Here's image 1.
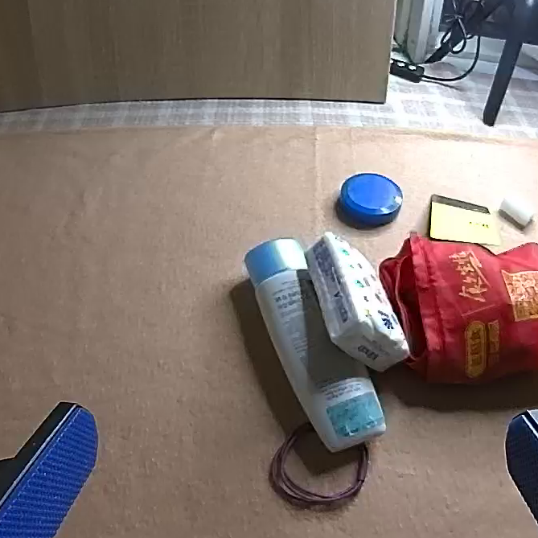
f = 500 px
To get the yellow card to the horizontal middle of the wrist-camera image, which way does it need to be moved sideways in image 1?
Left.
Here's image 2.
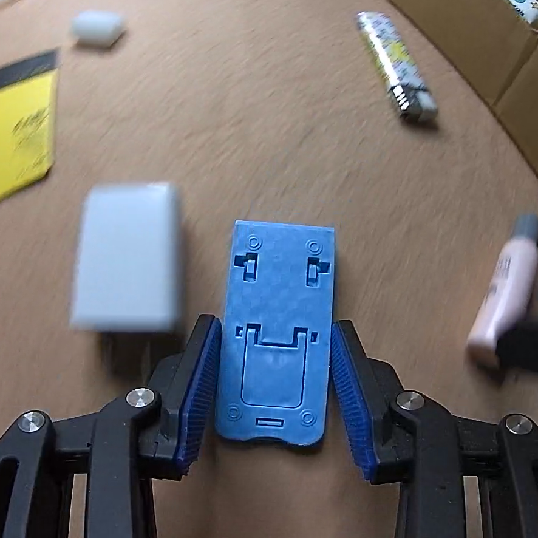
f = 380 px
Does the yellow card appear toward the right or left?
Left.
